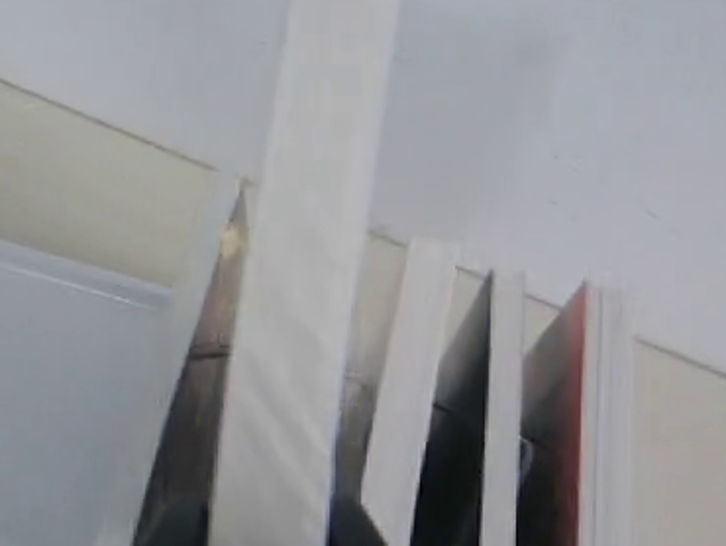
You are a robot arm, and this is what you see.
Question: Measure point 50,433 to point 709,248, straight line.
[A] 17.2 cm
[B] 70.2 cm
[C] 34.7 cm
Answer: C

Question: How far does point 36,332 lie from the point of view of this shot?
[A] 26.4 cm
[B] 214.9 cm
[C] 53.1 cm
[D] 106.8 cm
Answer: C

Question: Is point 674,181 nearer the camera than point 269,301, or is it the reverse?
[A] point 674,181
[B] point 269,301
Answer: B

Question: Hey, which is nearer the camera, point 381,224 or point 709,248?
[A] point 709,248
[B] point 381,224
Answer: A

Question: How far from the camera would you say point 538,246 is?
[A] 14.9 cm
[B] 53.9 cm
[C] 28.4 cm
[D] 102.5 cm
Answer: B

Question: Roughly how far is point 674,181 from point 538,246 in the actual scene?
[A] 5.0 cm
[B] 9.6 cm
[C] 34.4 cm
[D] 18.1 cm
Answer: B

Question: What is the distance between the camera and point 50,433?
[A] 79.9 cm
[B] 50.4 cm
[C] 31.9 cm
Answer: B

Question: Not the pixel distance, the real one: how far is point 381,224 from point 36,332?
[A] 21.0 cm
[B] 9.2 cm
[C] 13.9 cm
Answer: A

